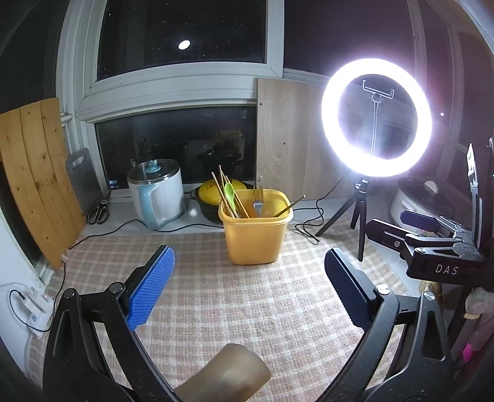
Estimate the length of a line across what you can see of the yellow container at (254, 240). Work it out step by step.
Actual size: about 13.3 cm
Edge pixels: (225, 236), (291, 220)
Size in pixels = sqrt((291 - 225)^2 + (236 - 220)^2) = 68 px
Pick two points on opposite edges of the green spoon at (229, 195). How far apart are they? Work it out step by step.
Actual size: about 6.0 cm
Edge pixels: (228, 183), (232, 210)
Size in pixels = sqrt((232 - 228)^2 + (210 - 183)^2) = 27 px
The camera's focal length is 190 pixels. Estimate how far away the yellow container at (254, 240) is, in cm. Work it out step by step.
Depth = focal length * actual size / size in pixels = 190 * 13.3 / 68 = 37.2 cm
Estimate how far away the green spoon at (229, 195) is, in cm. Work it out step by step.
Depth = focal length * actual size / size in pixels = 190 * 6.0 / 27 = 42.2 cm
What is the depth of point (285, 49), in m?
0.500
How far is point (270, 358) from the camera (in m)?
0.230
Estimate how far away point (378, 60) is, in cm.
23.7
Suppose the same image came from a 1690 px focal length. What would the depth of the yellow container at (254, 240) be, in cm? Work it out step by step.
Depth = focal length * actual size / size in pixels = 1690 * 13.3 / 68 = 330.5 cm
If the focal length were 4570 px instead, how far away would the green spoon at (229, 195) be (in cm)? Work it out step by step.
Depth = focal length * actual size / size in pixels = 4570 * 6.0 / 27 = 1015.6 cm
